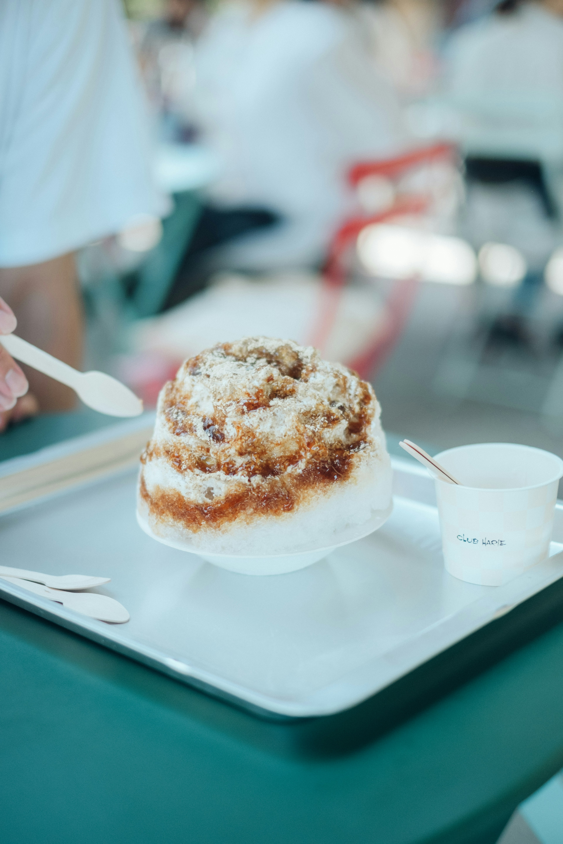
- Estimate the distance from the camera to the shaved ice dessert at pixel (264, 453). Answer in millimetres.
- 674 mm
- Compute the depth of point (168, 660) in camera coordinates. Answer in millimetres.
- 643 mm
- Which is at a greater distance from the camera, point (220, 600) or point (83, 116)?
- point (83, 116)
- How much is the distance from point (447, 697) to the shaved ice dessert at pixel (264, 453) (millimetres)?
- 156 mm
